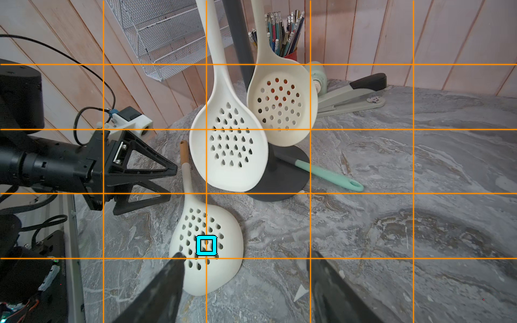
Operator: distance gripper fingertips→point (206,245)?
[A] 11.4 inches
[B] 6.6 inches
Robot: B
